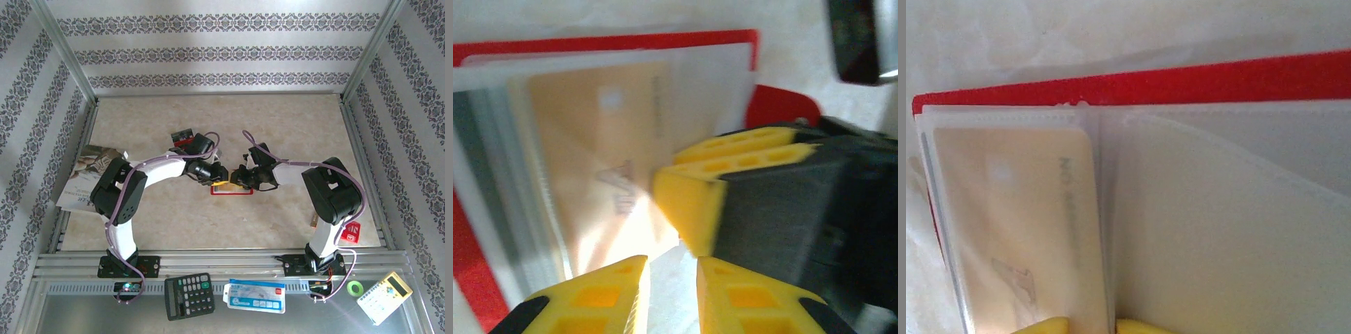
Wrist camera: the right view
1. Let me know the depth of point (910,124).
14.2 centimeters
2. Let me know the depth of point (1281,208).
6.2 centimeters
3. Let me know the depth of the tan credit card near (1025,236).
9.4 centimeters
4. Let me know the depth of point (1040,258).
9.2 centimeters
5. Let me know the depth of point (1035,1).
8.8 centimeters
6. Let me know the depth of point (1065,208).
8.3 centimeters
